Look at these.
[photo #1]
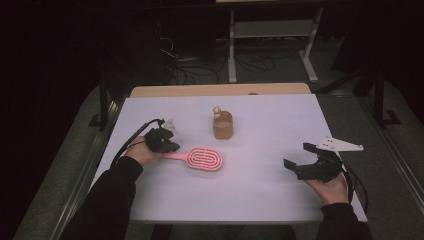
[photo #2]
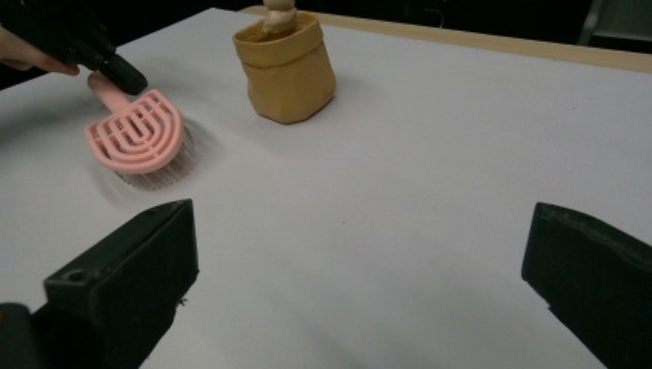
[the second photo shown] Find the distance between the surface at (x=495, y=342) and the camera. approximately 15.5 centimetres
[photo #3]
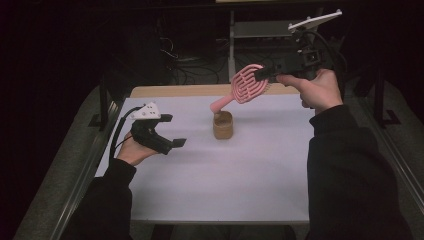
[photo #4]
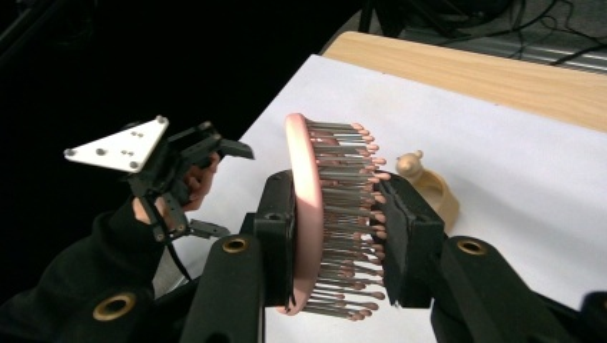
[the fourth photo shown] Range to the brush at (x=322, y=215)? approximately 8.5 centimetres
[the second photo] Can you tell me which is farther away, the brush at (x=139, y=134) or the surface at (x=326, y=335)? the brush at (x=139, y=134)
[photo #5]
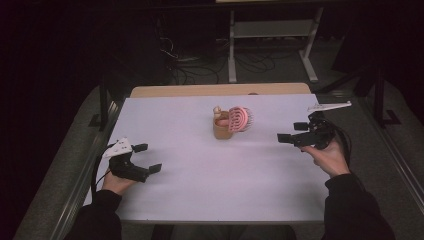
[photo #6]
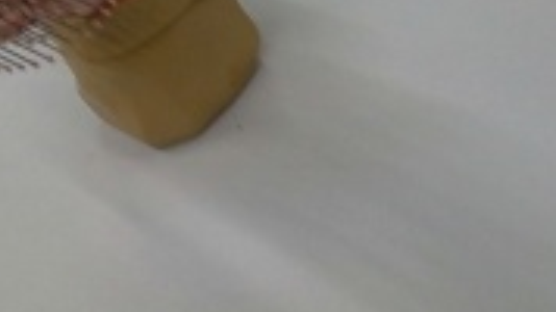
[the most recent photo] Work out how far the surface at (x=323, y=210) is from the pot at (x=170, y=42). approximately 8.8 centimetres
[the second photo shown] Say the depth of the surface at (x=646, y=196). approximately 20.3 centimetres
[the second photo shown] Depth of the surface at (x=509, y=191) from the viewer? approximately 21.9 centimetres
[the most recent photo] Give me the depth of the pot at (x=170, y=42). approximately 26.5 centimetres
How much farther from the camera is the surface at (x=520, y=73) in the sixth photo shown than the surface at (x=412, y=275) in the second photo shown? 10.2 centimetres
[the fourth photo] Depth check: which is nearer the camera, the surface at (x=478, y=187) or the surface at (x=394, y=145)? the surface at (x=478, y=187)
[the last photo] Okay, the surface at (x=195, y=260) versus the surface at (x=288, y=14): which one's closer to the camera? the surface at (x=195, y=260)
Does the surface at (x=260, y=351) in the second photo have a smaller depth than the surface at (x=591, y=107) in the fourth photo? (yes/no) yes
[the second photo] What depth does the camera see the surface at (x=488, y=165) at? approximately 24.0 centimetres
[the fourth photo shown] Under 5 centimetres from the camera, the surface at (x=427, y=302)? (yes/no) no
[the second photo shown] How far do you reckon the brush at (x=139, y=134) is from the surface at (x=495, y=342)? approximately 29.3 centimetres
